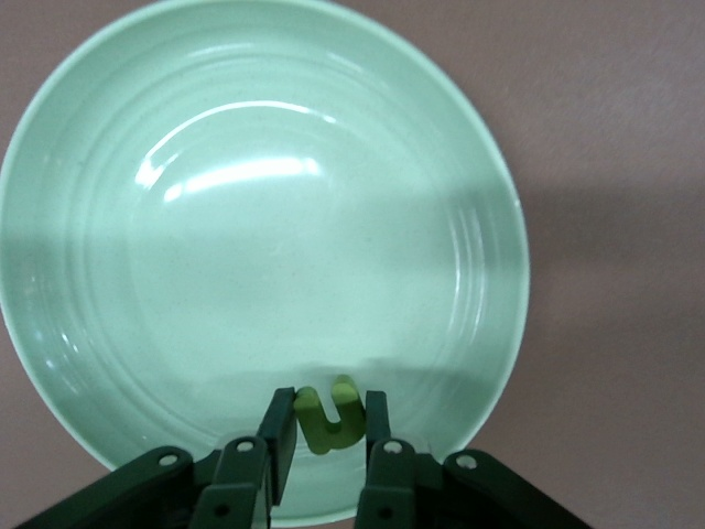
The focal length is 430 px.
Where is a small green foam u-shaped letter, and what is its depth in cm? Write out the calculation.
Pixel: (326, 435)
Opposite edges: (300, 425), (361, 405)
Size in pixels = √((361 - 300)² + (425 - 405)²) = 64 px
Physical size ≈ 2.2 cm
Depth = focal length × physical size / size in pixels = 430 × 2.2 / 64 = 14.8 cm
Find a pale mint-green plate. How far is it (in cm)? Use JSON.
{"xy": [256, 201], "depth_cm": 17.2}
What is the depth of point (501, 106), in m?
0.162
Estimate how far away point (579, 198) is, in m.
0.166
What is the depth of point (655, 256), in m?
0.168
